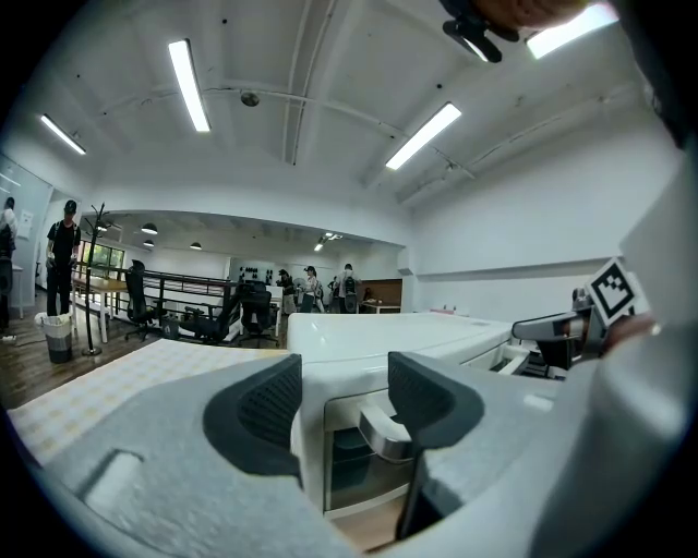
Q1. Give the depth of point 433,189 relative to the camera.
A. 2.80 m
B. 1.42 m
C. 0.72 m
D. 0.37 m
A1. A

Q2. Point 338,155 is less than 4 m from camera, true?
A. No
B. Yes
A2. B

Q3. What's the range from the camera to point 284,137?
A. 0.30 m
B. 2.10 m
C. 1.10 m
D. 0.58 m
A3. B

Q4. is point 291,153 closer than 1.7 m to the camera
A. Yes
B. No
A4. B

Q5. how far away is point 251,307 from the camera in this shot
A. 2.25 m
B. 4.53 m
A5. A

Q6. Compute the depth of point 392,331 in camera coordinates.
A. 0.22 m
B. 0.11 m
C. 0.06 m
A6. A

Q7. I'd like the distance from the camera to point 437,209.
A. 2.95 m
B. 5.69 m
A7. A

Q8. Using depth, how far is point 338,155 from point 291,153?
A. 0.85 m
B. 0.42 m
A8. A

